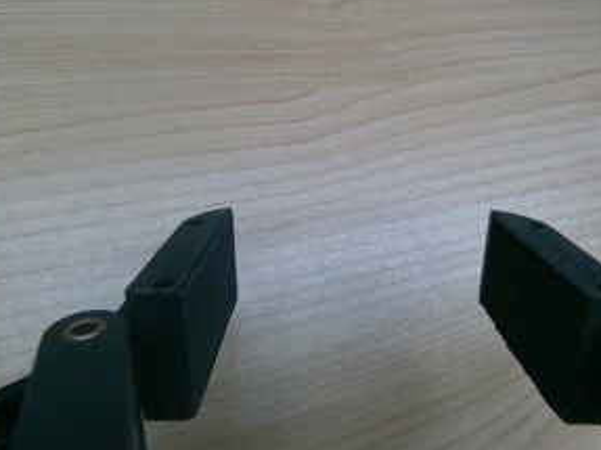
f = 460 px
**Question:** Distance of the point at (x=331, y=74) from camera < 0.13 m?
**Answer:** No

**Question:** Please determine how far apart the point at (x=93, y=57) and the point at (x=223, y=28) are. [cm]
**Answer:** 4.8 cm

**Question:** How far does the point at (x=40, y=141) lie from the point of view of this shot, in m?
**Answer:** 0.139 m

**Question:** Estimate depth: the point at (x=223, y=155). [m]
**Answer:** 0.145 m

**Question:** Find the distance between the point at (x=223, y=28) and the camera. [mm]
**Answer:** 174 mm

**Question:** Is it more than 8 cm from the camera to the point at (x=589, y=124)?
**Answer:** Yes

